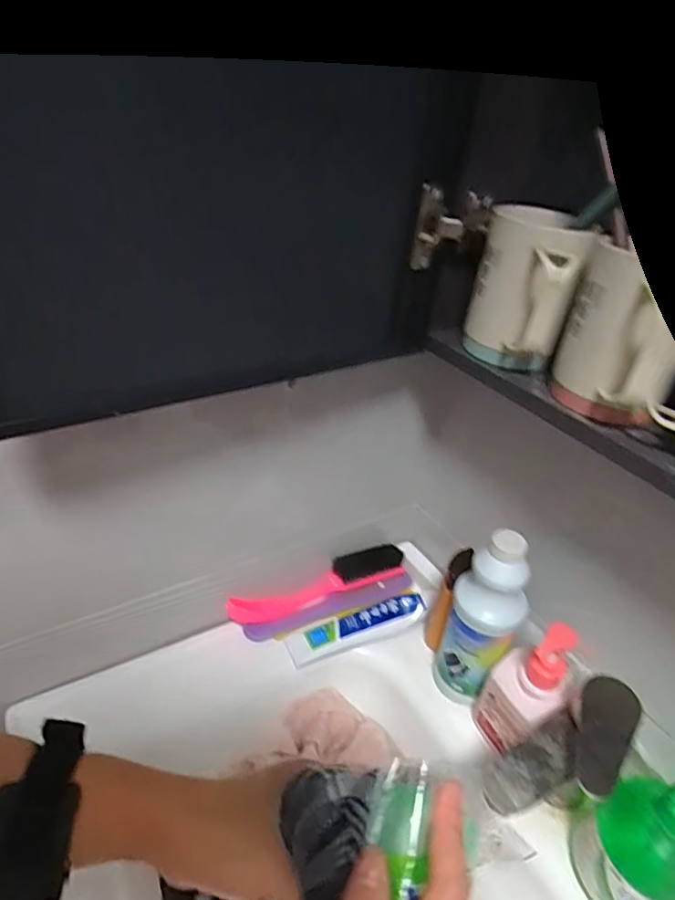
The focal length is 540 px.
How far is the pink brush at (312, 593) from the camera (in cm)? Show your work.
Edge pixels: (228, 617), (401, 552)
Physical size across the view ~ 21.8 cm
Size in pixels = sqrt((401 - 228)**2 + (617 - 552)**2) = 185 px
Distance = focal length * physical size / size in pixels = 540 * 21.8 / 185 = 63.6 cm
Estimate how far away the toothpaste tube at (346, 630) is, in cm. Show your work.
Edge pixels: (288, 653), (425, 603)
Physical size across the view ~ 16.1 cm
Size in pixels = sqrt((425 - 288)**2 + (653 - 603)**2) = 146 px
Distance = focal length * physical size / size in pixels = 540 * 16.1 / 146 = 59.5 cm
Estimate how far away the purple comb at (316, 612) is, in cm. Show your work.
Edge pixels: (246, 636), (411, 579)
Physical size across the view ~ 20.3 cm
Size in pixels = sqrt((411 - 246)**2 + (636 - 579)**2) = 175 px
Distance = focal length * physical size / size in pixels = 540 * 20.3 / 175 = 62.6 cm
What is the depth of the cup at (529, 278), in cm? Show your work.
Edge pixels: (548, 209), (504, 369)
Physical size across the view ~ 12.3 cm
Size in pixels = sqrt((548 - 504)**2 + (369 - 209)**2) = 166 px
Distance = focal length * physical size / size in pixels = 540 * 12.3 / 166 = 40.0 cm
